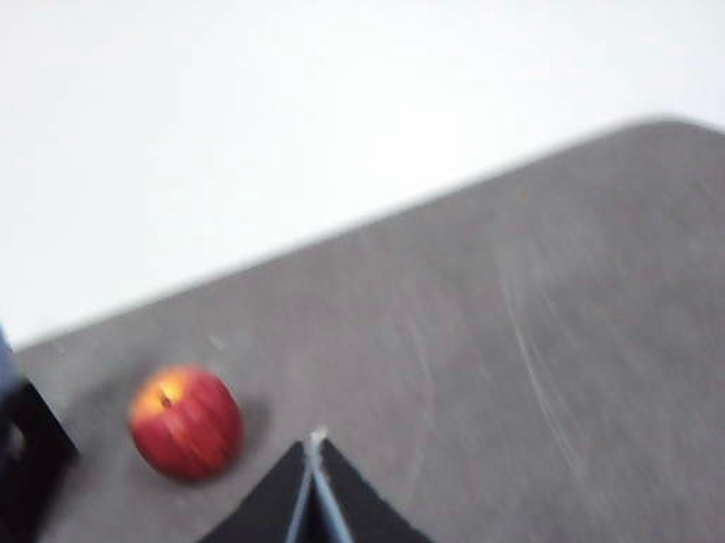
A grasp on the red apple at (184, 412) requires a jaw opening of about 3.2 in.
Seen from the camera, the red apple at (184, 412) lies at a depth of 16.4 in.
